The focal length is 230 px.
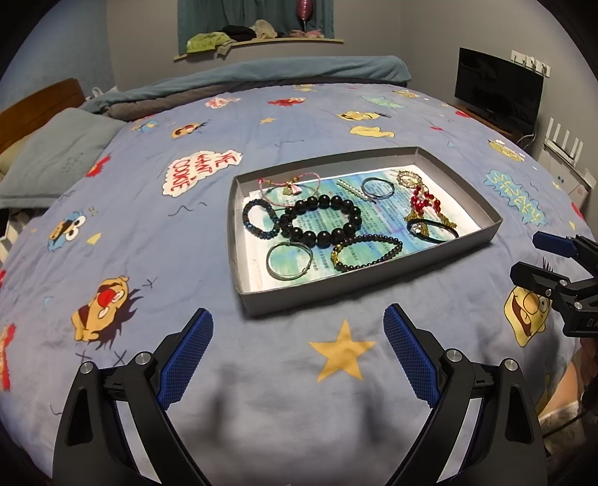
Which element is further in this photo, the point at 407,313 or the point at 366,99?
the point at 366,99

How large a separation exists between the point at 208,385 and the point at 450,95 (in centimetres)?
210.0

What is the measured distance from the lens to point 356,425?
127 millimetres

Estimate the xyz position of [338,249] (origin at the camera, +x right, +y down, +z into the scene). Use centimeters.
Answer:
(3.8, 0.2, 22.6)

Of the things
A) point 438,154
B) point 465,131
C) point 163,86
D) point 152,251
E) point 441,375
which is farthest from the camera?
point 163,86

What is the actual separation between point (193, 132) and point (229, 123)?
0.10m

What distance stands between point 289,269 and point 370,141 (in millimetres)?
330

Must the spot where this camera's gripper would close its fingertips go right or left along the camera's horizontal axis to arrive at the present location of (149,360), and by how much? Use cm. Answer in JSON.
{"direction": "left", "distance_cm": 5.6}

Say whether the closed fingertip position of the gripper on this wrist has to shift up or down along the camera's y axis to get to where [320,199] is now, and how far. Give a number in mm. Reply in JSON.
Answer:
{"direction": "up", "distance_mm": 92}

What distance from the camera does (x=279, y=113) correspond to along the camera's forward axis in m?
0.57

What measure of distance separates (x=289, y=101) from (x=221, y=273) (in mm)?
694

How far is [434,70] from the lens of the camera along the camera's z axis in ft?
4.19

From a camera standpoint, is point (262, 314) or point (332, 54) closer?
point (262, 314)

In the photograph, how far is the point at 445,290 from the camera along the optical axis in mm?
182

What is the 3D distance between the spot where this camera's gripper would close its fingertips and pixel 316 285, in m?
0.04

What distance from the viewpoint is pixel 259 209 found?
0.28 meters

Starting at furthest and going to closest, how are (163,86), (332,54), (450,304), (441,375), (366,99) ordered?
(332,54)
(163,86)
(366,99)
(450,304)
(441,375)

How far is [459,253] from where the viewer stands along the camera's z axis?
200 millimetres

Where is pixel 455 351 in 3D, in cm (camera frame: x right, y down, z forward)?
(6.0, 4.0, 6.7)

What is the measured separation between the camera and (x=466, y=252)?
0.667ft

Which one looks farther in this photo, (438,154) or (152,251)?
(438,154)

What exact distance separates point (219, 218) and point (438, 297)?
260 mm

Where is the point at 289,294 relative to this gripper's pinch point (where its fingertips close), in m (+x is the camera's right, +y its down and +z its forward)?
(-0.008, 0.000, 0.039)

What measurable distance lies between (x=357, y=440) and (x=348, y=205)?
0.769 feet

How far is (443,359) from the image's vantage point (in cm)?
6.6

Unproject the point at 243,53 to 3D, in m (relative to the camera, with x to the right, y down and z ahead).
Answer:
(-0.514, -1.777, 1.509)

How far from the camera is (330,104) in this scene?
0.62 metres
